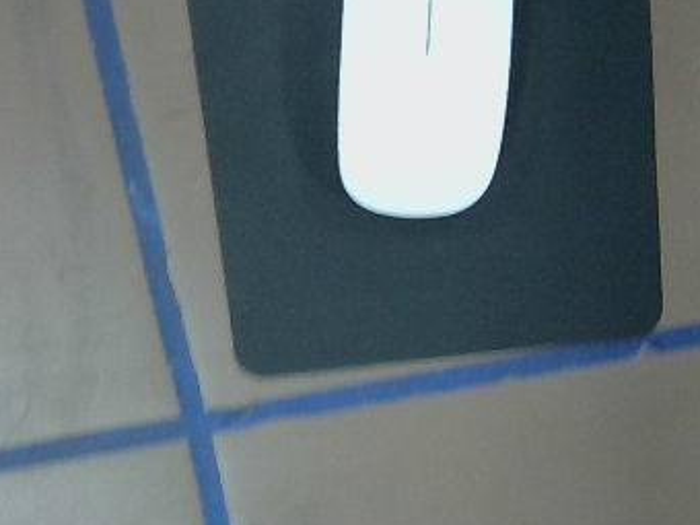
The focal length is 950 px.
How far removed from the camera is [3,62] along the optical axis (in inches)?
13.36

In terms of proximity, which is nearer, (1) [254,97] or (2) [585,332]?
(1) [254,97]

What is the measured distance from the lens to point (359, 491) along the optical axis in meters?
0.378

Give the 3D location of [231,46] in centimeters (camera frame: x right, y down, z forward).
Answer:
(-4.3, -7.8, 34.3)

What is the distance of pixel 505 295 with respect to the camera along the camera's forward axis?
14.38 inches

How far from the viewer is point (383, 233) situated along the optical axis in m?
0.358

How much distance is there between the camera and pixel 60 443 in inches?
14.47

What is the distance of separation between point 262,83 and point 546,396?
16.3 cm

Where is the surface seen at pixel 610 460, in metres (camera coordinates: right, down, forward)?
(0.104, 0.079, 0.380)

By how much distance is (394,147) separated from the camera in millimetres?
335

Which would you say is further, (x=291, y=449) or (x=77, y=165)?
(x=291, y=449)

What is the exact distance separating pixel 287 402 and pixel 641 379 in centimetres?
13.9

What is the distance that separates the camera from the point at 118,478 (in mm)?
372

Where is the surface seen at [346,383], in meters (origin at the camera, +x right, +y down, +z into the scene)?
(-0.001, 0.047, 0.369)

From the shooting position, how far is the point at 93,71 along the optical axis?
34.2 centimetres

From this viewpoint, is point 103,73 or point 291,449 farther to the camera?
point 291,449

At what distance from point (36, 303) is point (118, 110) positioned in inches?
3.14

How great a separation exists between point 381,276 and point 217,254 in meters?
0.063

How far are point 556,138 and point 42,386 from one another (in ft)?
0.709

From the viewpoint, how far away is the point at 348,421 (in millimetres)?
372

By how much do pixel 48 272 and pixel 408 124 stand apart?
14.5 cm
